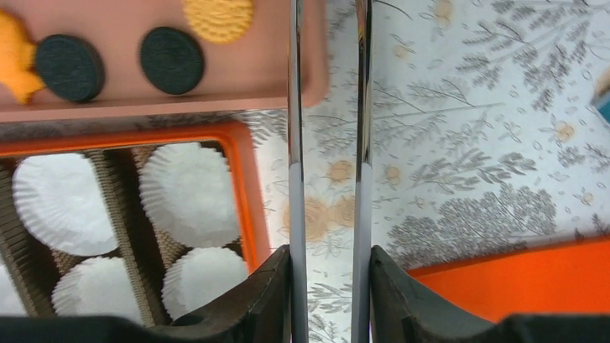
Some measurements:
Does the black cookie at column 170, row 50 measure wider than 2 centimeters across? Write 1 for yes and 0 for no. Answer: 1
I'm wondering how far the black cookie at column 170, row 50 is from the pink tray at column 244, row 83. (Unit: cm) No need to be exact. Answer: About 5 centimeters.
